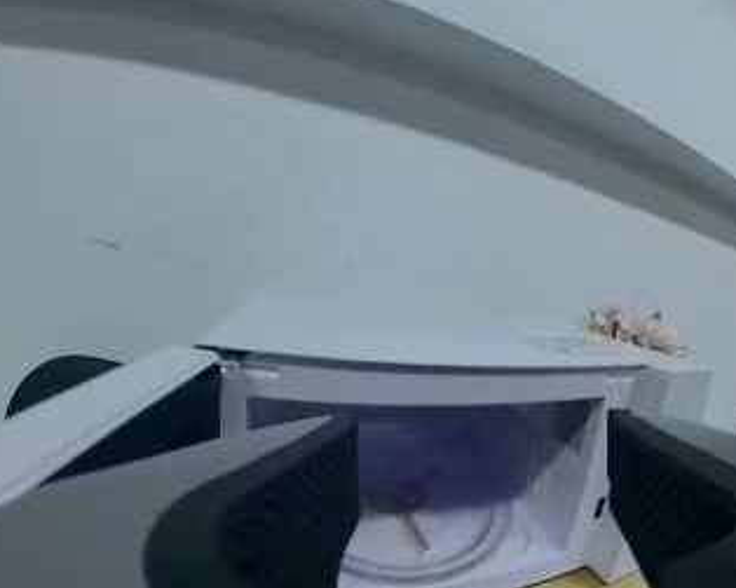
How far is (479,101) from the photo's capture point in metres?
0.681

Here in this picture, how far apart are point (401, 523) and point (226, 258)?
0.512m

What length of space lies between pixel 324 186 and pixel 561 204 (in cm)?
54.1

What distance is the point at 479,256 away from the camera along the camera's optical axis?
715 millimetres

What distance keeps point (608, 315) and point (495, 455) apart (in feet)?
0.899

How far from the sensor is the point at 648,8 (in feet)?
1.800

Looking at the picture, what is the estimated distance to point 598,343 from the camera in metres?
0.337

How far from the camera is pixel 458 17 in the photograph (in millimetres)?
502

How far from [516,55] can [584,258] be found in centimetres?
51.1

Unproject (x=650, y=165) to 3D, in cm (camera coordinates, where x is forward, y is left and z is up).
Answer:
(75.7, -79.9, 36.8)

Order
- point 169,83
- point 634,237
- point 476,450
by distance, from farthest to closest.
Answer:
point 634,237
point 169,83
point 476,450

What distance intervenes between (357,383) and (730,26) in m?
1.635

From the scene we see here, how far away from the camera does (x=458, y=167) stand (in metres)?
0.691

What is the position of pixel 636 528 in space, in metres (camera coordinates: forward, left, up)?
(0.058, -0.055, -0.057)

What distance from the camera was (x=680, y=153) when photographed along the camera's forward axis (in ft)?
2.121

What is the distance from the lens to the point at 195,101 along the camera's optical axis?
2.023ft

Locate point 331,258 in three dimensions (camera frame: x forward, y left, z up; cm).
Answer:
(67.6, 6.9, 6.5)

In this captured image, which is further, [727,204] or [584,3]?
[727,204]

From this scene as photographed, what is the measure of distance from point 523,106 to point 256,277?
0.686 m

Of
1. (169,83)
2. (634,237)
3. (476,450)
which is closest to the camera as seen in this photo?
(476,450)

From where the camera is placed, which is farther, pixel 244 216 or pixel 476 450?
pixel 244 216

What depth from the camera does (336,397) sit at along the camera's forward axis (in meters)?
0.228

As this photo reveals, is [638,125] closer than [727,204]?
Yes
